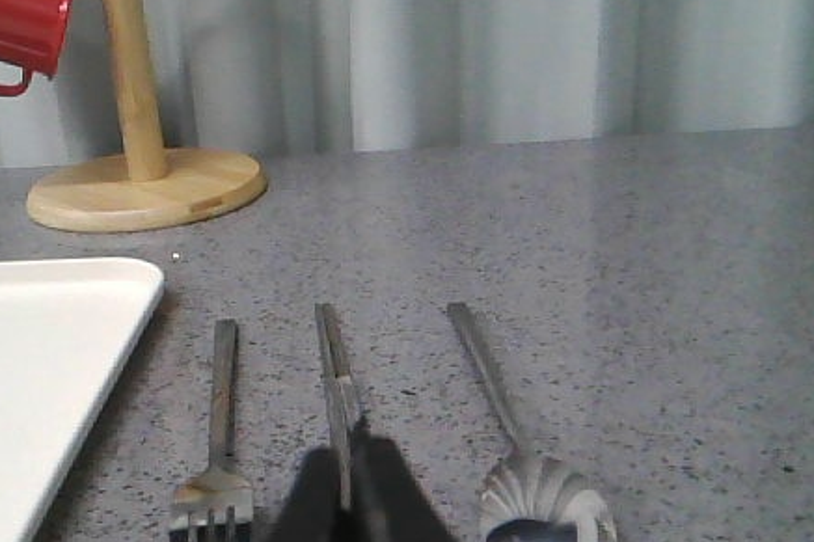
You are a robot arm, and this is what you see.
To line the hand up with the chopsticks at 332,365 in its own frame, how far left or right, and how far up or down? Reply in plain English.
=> The alignment correction needed for the chopsticks at 332,365 in the end effector's frame is 0.6 centimetres to the left and 9.4 centimetres down.
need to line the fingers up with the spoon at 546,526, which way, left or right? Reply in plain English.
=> Measured against the claw, the spoon at 546,526 lies right.
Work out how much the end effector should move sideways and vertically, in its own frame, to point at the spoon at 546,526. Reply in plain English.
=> The alignment correction needed for the spoon at 546,526 in the gripper's own frame is 5.4 centimetres to the right and 8.5 centimetres down.
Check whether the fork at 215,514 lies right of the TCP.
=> No.
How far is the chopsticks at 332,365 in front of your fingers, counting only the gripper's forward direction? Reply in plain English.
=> In the gripper's forward direction, the gap from the tips to the chopsticks at 332,365 measures 22.3 centimetres.
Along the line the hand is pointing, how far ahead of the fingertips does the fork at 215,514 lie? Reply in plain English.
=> Looking down the gripper's axis, the fingertips are behind the fork at 215,514 by 11.5 centimetres.
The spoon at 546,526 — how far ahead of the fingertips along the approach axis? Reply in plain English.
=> Ignoring sideways offset, the spoon at 546,526 is ahead of the fingertips along the approach axis by 11.2 centimetres.
